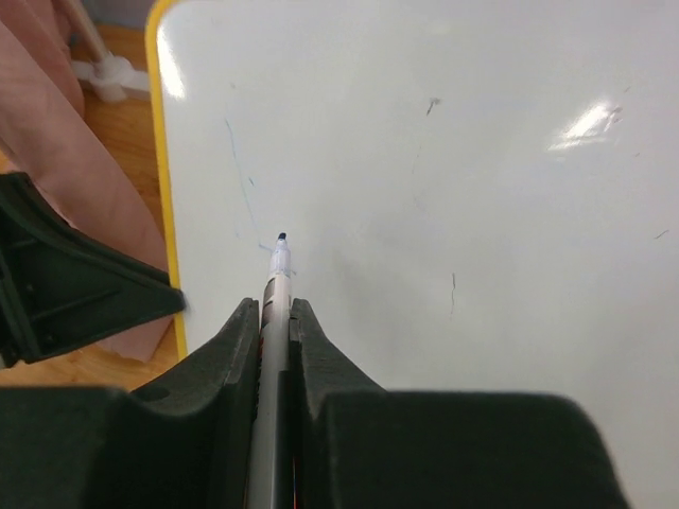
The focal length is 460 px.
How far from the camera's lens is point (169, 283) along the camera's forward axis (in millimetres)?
266

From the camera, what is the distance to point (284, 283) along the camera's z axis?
0.16m

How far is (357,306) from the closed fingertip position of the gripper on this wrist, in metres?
0.10

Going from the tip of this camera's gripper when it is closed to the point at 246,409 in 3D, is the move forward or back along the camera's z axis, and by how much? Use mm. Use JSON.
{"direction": "back", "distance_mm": 52}

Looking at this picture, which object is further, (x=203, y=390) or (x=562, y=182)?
(x=562, y=182)

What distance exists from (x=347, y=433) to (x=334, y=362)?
0.200 ft

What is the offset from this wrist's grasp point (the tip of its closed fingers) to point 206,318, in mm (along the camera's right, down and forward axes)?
(-61, 20, 123)

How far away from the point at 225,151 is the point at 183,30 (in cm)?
5.9

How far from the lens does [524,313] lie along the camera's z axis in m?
0.22

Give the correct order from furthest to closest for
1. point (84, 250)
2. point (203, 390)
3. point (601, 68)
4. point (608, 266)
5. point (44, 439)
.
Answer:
point (84, 250) > point (608, 266) > point (601, 68) > point (203, 390) > point (44, 439)

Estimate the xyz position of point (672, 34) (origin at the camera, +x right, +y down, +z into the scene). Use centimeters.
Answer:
(11.7, -7.8, 17.2)

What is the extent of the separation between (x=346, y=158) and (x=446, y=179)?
0.05m

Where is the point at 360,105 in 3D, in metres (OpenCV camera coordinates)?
(0.009, -0.066, 0.204)

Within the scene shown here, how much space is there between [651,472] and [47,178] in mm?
384

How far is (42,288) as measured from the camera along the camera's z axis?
0.23 metres

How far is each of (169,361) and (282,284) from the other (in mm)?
258

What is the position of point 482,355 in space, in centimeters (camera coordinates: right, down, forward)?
(7.0, 5.0, 23.4)

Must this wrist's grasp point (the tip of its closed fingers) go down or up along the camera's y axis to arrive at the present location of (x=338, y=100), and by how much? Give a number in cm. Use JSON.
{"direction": "up", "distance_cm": 8.8}

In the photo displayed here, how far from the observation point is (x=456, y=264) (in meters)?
0.22

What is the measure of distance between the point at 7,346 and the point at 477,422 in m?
0.26

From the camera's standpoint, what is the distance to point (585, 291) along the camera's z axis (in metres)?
0.21

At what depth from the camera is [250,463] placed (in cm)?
9.3

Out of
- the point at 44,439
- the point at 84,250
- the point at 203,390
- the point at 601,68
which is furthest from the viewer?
the point at 84,250

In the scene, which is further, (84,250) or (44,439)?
(84,250)

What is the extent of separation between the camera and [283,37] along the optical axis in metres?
0.20

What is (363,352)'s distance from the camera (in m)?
0.25

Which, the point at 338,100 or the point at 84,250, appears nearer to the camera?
the point at 338,100
